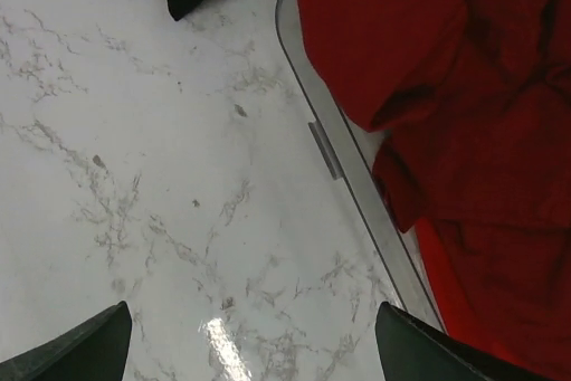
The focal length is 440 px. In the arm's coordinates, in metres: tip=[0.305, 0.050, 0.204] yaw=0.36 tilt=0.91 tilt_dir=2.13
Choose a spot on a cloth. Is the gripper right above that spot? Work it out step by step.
Cloth: at (488, 81)
Where the gripper would land: (315, 286)
Gap right in the image ≈ 0.109 m
Gap up in the image ≈ 0.126 m
Image right, in the arm's axes = (cos(yaw), sin(yaw)) = (cos(0.36), sin(0.36)) = (0.936, 0.352)
Image up, in the arm's axes = (-sin(yaw), cos(yaw)) = (-0.352, 0.936)
Move = gap right * image right + gap up * image up = 0.109 * (0.936, 0.352) + 0.126 * (-0.352, 0.936) = (0.058, 0.156) m
Goal = tip + move = (0.305, 0.050) + (0.058, 0.156) = (0.363, 0.206) m
Distance to move = sqrt(0.058^2 + 0.156^2) = 0.166 m
Lined up (within 0.02 m)? 0.166 >= 0.02, so no
